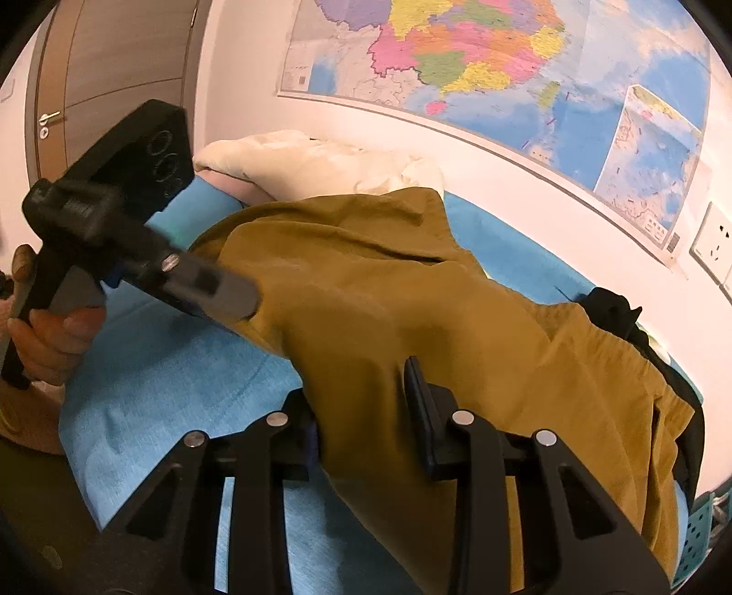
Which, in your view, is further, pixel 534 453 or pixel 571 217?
pixel 571 217

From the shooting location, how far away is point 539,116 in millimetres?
290

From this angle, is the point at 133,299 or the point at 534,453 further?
the point at 133,299

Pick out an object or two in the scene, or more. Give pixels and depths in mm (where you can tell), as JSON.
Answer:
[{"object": "map", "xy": [481, 60]}, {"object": "black garment", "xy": [613, 311]}, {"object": "mustard-brown garment", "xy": [412, 293]}, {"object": "blue bed sheet", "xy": [183, 389], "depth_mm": 162}]

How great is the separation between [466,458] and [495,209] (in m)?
0.43

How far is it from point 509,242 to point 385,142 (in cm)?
30.1

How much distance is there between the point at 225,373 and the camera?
18.5cm

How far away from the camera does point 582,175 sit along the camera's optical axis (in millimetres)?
285

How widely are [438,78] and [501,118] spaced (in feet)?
0.44

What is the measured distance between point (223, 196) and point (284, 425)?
43.9 cm

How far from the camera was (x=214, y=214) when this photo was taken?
0.36m

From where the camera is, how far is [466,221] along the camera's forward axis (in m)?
0.42

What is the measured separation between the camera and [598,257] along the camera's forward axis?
313mm

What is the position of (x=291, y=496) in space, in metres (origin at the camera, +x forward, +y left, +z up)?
(0.126, 0.042, -0.109)

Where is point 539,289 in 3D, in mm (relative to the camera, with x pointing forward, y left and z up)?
(337, -238, 15)

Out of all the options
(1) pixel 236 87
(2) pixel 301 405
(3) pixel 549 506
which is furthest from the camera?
(1) pixel 236 87

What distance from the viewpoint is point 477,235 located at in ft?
1.33

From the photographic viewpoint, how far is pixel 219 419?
6.04 inches
